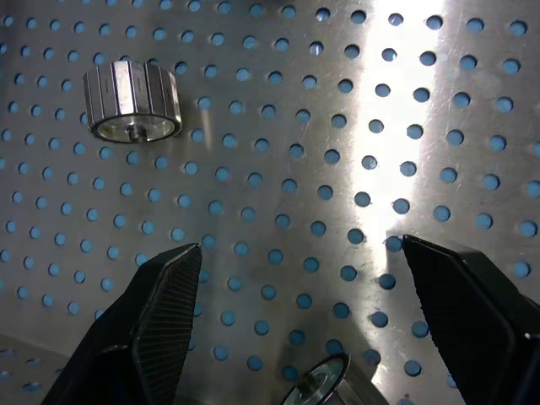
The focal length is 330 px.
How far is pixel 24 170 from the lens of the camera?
0.630 ft

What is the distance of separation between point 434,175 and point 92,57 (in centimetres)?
19.7

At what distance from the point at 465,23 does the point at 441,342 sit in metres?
0.142

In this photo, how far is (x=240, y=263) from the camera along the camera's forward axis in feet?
0.527

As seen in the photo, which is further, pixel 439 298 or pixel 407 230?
pixel 407 230

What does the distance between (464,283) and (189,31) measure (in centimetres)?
17.7

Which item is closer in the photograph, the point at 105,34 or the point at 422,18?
the point at 422,18

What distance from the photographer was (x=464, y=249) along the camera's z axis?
8.1 cm

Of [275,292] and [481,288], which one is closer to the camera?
[481,288]

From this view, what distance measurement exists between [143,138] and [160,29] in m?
0.065

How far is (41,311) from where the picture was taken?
18.1 cm

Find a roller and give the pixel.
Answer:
(321,386)

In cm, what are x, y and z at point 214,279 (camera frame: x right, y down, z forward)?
(-2.7, 3.7, 16.3)

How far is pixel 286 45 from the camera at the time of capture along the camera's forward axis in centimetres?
16.6

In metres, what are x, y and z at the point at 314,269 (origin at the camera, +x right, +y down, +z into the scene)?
(0.021, 0.030, 0.154)

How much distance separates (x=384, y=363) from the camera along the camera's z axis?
0.144 m

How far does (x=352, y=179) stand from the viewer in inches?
6.05

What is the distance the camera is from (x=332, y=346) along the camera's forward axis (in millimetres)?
149
